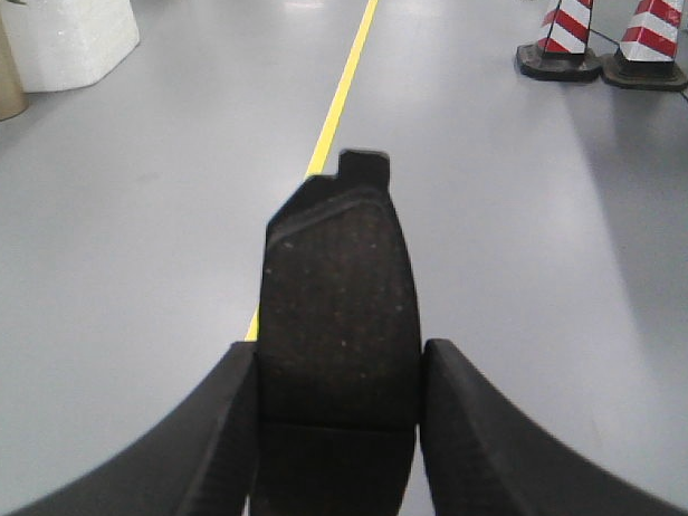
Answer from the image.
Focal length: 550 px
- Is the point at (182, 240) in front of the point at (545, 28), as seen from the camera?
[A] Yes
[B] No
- [A]
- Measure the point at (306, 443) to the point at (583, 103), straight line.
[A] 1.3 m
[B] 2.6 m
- [B]
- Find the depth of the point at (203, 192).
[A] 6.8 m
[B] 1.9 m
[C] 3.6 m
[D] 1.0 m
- [B]
